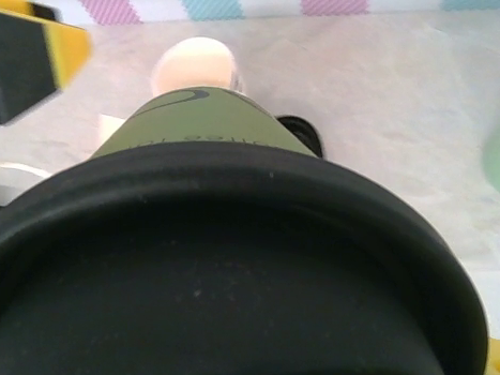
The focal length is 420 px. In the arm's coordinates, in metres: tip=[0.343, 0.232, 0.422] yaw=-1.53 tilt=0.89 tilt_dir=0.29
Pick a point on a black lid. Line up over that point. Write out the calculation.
Black lid: at (205, 293)
Going straight down, the gripper lands at: (206, 344)
Error right in the image ≈ 0.013 m
Error up in the image ≈ 0.004 m
Image right, in the arm's axes = (cos(yaw), sin(yaw)) = (cos(-1.53), sin(-1.53)) = (0.041, -0.999)
Image up, in the arm's axes = (-sin(yaw), cos(yaw)) = (0.999, 0.041)
Move = error right * image right + error up * image up = 0.013 * (0.041, -0.999) + 0.004 * (0.999, 0.041) = (0.005, -0.013) m
Target = tip + move = (0.343, 0.232) + (0.005, -0.013) = (0.348, 0.219) m
Length of the move = sqrt(0.005^2 + (-0.013)^2) = 0.014 m
Lined up already (within 0.02 m)? 0.014 < 0.02, so yes
